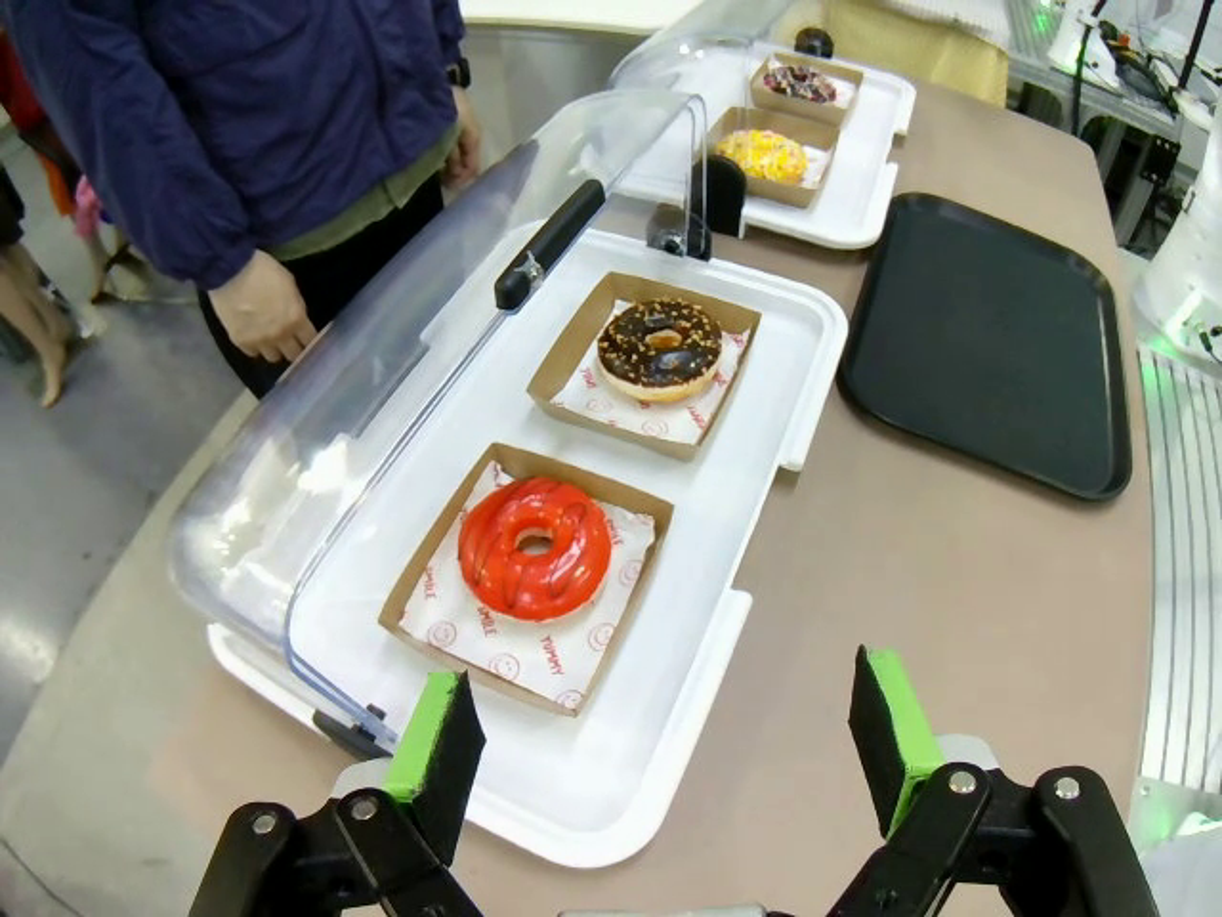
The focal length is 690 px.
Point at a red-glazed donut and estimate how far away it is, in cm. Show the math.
Pixel: (527, 587)
Edge pixels: (459, 549), (610, 549)
Apparent size = 610 − 459 = 151 px
Real size ≈ 9.1 cm
Distance from the camera = focal length × real size ÷ apparent size = 690 × 9.1 ÷ 151 = 41.6 cm
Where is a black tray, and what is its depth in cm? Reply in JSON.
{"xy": [982, 352], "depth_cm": 53.5}
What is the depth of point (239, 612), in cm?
27.9
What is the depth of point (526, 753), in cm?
36.8
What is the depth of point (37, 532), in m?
1.552
